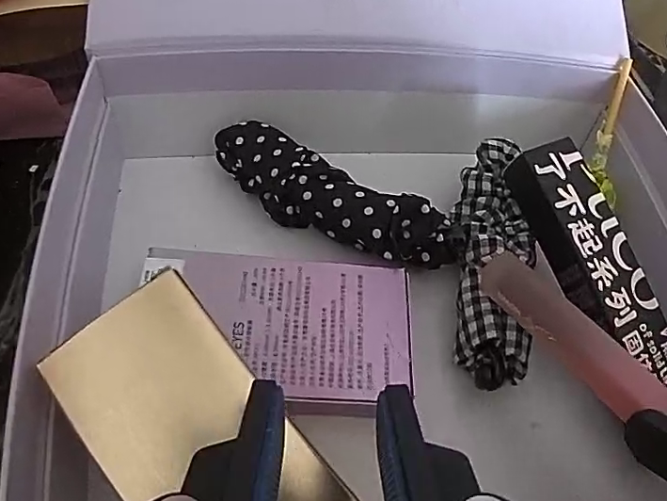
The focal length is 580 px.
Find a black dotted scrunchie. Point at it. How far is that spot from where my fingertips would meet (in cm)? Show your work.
Where the fingertips would meet: pixel (322, 400), depth ≈ 13.1 cm
Black dotted scrunchie: pixel (297, 187), depth ≈ 20.7 cm
Forward = object depth - fingertip depth = 20.7 - 13.1 = 7.6 cm
Right of the fingertips ≈ -0.9 cm
Down from the fingertips ≈ -5.7 cm
Distance = sqrt(forward^2 + right^2 + down^2) = sqrt(7.6^2 + (-0.9)^2 + (-5.7)^2) = 9.5 cm
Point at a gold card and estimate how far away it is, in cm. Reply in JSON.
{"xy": [150, 383], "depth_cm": 12.9}
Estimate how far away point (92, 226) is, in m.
0.19
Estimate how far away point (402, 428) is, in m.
0.10
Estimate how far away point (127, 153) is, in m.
0.23
